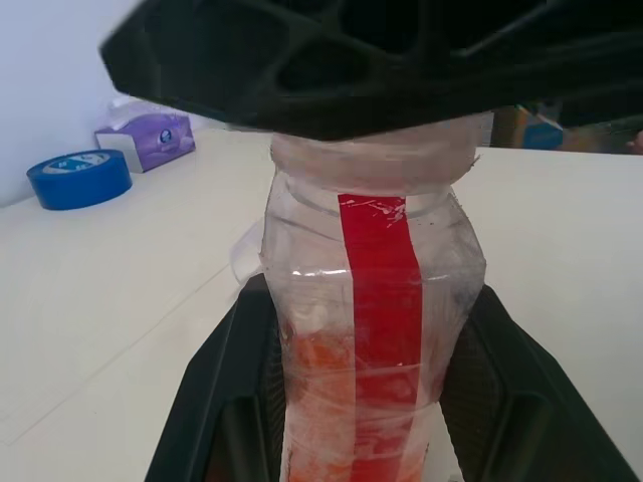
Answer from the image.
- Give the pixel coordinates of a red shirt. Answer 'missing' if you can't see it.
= missing
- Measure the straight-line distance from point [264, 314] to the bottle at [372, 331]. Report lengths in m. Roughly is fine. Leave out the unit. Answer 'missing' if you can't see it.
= 0.02
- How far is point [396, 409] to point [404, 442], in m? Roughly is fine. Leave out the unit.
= 0.01
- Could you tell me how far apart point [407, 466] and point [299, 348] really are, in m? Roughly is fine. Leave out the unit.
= 0.04
